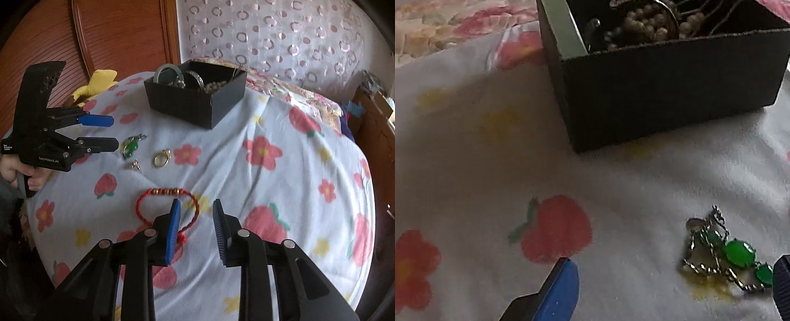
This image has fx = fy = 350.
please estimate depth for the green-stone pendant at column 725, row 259 ~13.4 cm
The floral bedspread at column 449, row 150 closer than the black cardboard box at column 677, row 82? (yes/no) No
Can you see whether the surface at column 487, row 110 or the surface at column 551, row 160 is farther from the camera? The surface at column 487, row 110
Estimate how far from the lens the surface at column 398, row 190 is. ~17.9 cm
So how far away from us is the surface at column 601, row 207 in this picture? ~16.0 cm
